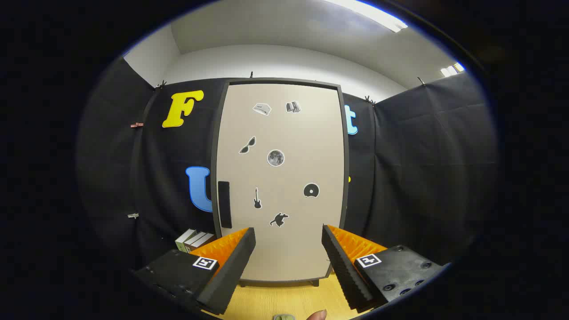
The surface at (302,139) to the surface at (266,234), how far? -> 11.5 inches
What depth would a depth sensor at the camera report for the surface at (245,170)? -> 13.5 inches
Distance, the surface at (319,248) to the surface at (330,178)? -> 8.8 inches
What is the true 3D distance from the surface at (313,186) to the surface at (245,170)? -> 6.8 inches
